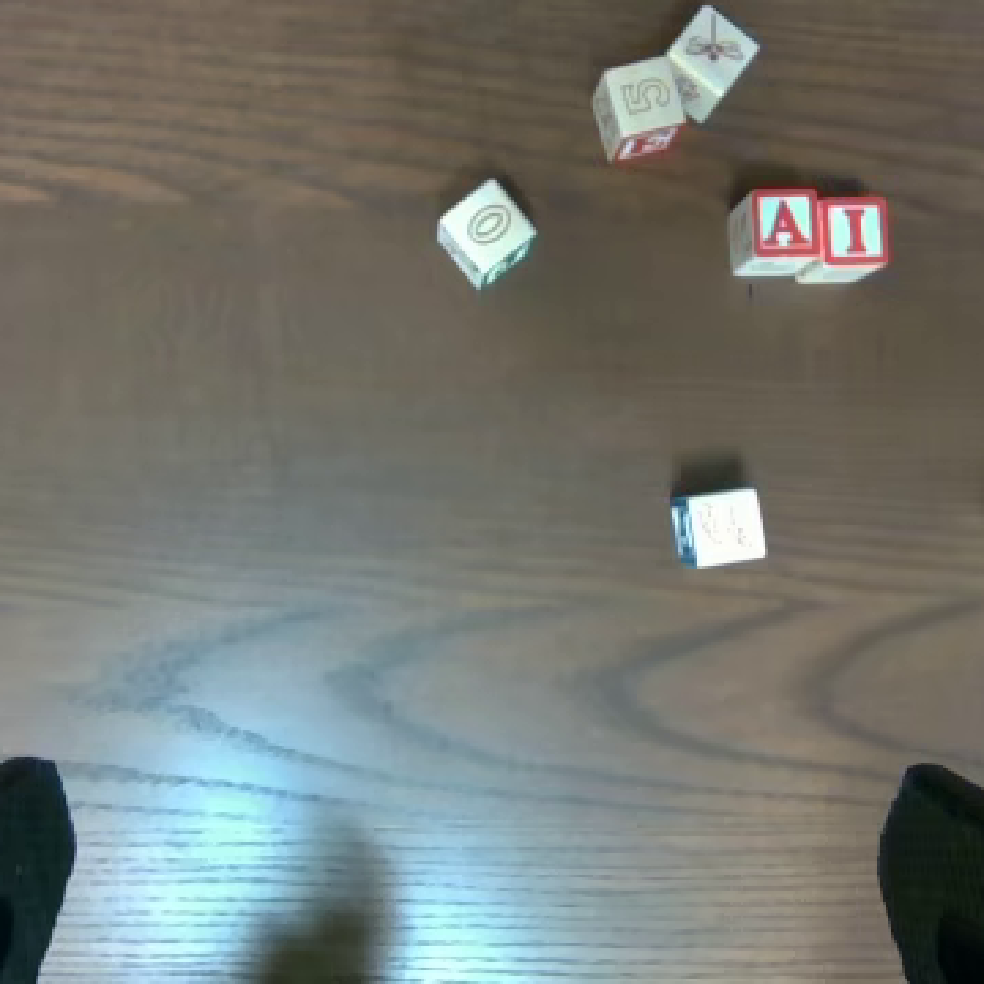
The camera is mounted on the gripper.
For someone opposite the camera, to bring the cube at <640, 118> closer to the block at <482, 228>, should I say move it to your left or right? Right.
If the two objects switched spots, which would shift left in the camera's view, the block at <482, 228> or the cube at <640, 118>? The cube.
